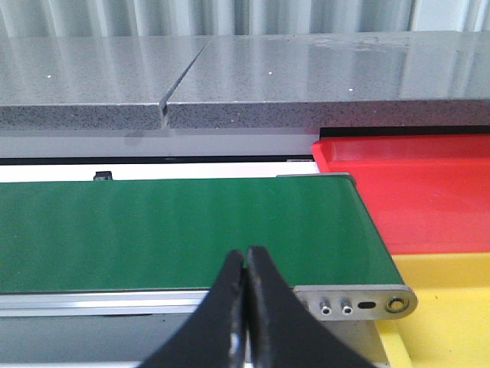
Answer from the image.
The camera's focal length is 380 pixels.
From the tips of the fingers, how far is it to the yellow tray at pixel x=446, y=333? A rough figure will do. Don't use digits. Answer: twenty-six centimetres
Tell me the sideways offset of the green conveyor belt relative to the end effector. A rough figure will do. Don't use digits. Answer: left: eleven centimetres
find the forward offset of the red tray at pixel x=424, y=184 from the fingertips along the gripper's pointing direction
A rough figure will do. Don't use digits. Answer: thirty-seven centimetres
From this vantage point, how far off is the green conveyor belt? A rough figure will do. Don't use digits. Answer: thirty-one centimetres
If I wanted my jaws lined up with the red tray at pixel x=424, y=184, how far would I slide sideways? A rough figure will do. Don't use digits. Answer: right: twenty-three centimetres
